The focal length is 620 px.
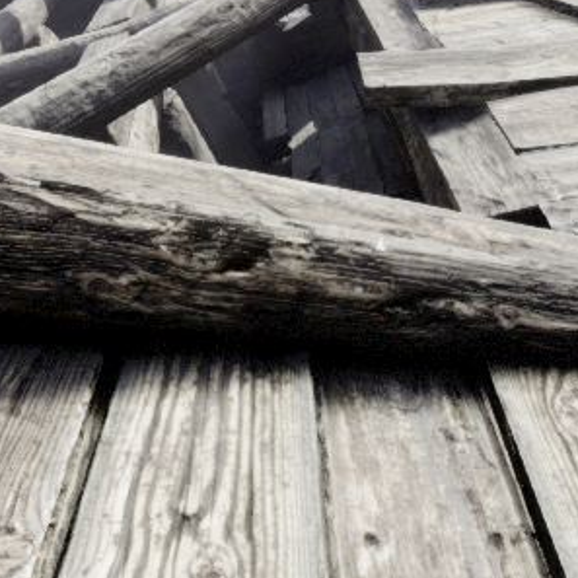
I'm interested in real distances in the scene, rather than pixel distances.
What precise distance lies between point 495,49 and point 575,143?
933 mm

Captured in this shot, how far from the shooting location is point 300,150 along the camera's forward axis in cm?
920

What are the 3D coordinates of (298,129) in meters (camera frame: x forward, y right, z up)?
(9.70, 0.16, 2.56)

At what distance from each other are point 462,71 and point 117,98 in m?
2.37

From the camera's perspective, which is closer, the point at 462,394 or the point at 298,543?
the point at 298,543

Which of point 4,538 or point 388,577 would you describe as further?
point 388,577

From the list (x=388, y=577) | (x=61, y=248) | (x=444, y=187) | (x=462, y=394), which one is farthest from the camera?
(x=444, y=187)

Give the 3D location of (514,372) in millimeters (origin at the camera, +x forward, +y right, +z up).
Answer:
(1691, 610, -216)

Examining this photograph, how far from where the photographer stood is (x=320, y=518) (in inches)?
50.5

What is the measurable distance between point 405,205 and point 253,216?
0.46 metres

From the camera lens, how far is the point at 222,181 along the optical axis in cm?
154

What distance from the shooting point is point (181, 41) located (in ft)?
14.0

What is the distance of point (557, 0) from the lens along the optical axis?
142 inches

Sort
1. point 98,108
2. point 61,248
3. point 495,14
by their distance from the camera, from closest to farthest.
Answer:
point 61,248 < point 495,14 < point 98,108

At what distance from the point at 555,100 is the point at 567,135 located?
31 cm

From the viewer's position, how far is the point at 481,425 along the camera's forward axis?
162 centimetres

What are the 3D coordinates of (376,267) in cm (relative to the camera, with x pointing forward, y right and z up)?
(156, 22, 6)

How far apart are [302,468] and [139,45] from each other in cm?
366

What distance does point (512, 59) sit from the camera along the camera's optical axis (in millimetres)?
3023

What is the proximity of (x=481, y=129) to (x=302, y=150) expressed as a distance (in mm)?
6557

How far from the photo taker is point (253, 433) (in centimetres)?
142

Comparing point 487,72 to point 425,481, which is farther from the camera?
point 487,72

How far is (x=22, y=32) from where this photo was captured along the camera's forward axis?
7390 millimetres
